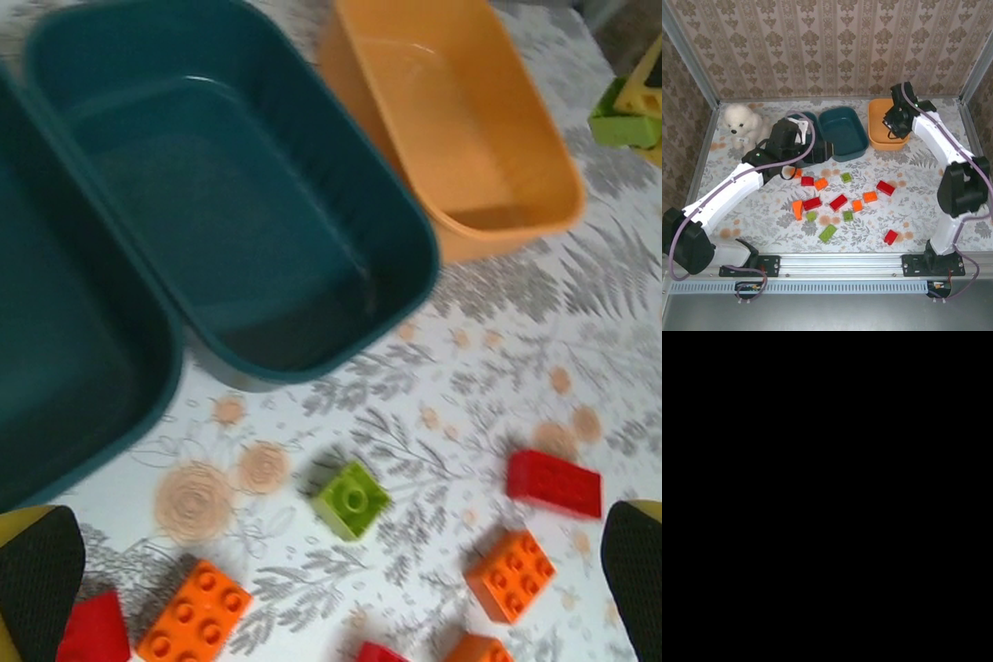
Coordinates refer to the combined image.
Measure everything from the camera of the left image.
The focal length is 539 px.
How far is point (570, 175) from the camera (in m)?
0.413
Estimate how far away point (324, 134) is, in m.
0.354
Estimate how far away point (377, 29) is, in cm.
45.5
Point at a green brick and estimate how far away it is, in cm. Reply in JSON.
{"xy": [349, 498], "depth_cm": 30.3}
